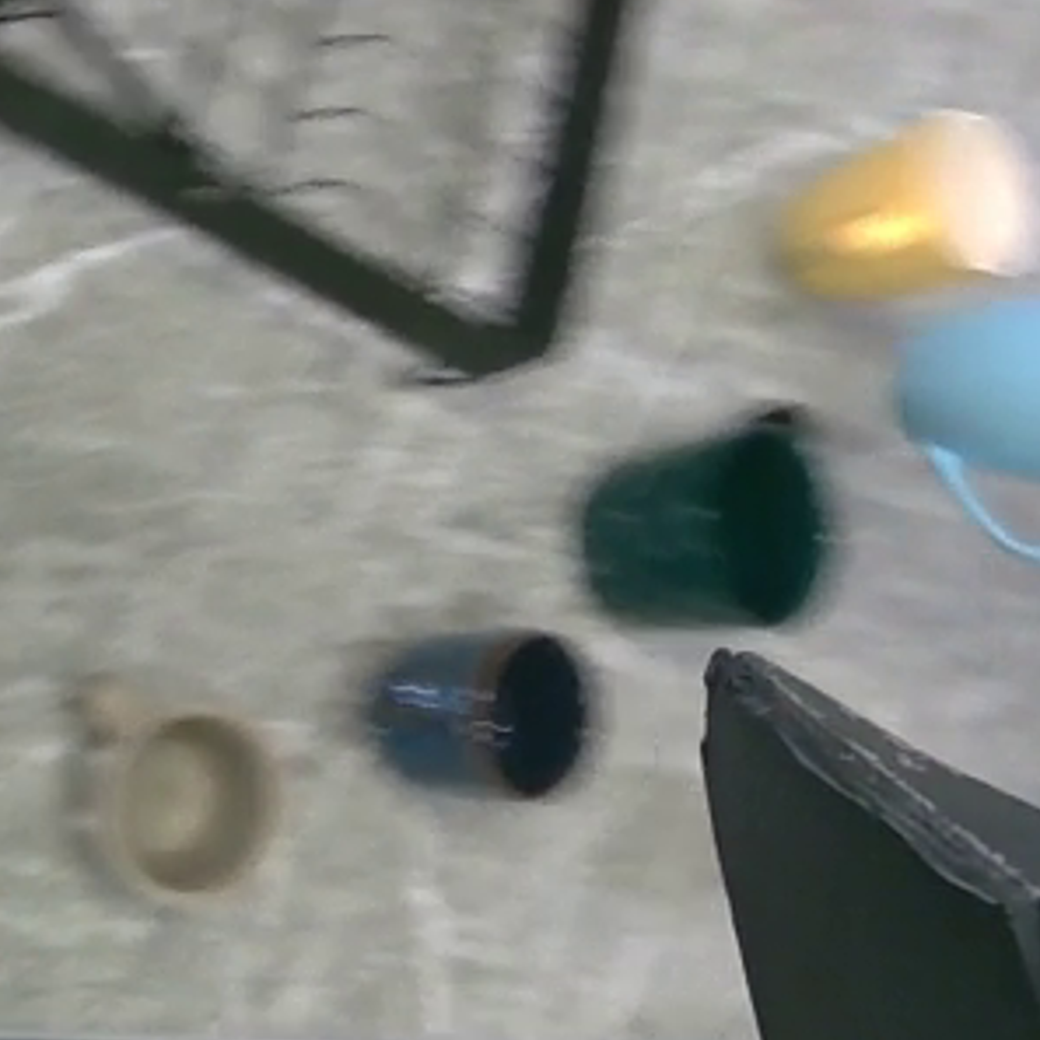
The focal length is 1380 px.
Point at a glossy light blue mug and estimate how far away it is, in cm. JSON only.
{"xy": [1024, 390], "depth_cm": 55.9}
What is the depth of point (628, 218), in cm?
66.8
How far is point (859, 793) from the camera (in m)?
0.101
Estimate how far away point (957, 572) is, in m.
0.781
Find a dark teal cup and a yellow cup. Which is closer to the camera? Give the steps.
Dark teal cup: pixel (481, 709), depth ≈ 49.4 cm
Yellow cup: pixel (940, 208), depth ≈ 64.0 cm
Depths: 49.4 < 64.0
Answer: dark teal cup
